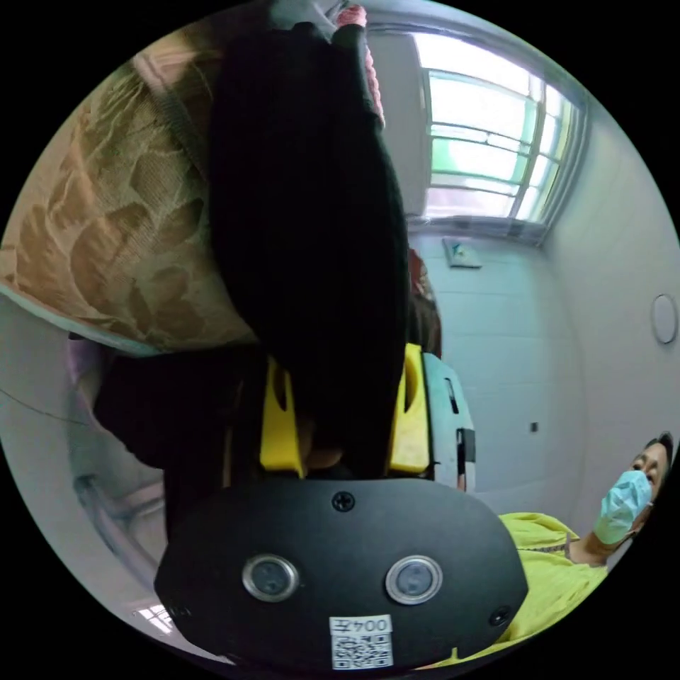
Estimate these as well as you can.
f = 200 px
What's the depth to the surface at 510,426?
5.8 ft.
How far does the camera sit from the surface at 480,190?
6.3 ft.
Okay, how far behind the surface at 471,375 does the surface at 479,272 sit?
1.1 ft.
is the surface at 496,209 closer than 20 ft to the camera
Yep.
the depth at the surface at 509,280?
7.3 ft.
At what distance from the camera does the surface at 464,205 appear?
7.5 ft.
How far from the surface at 510,426 is the surface at 496,209?
10.5 ft.
